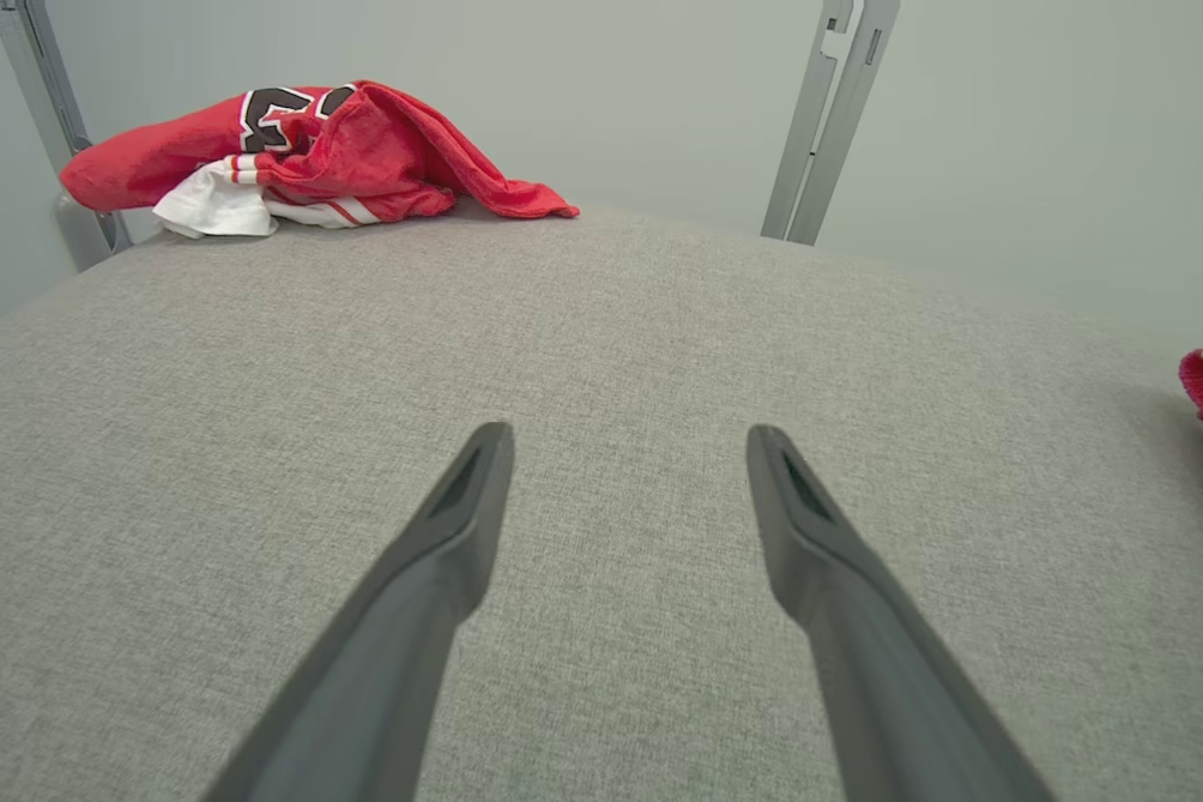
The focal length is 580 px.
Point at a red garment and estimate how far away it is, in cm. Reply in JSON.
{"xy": [349, 142], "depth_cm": 33.7}
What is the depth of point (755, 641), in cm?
18.6
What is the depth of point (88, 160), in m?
0.337
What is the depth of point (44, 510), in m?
0.196
